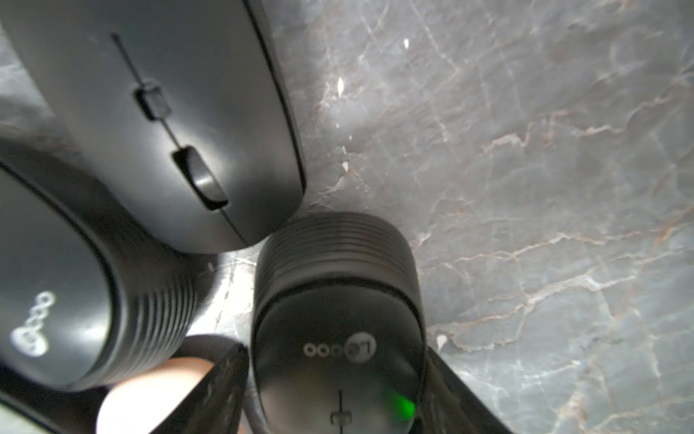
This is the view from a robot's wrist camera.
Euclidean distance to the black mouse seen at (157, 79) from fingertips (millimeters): 98
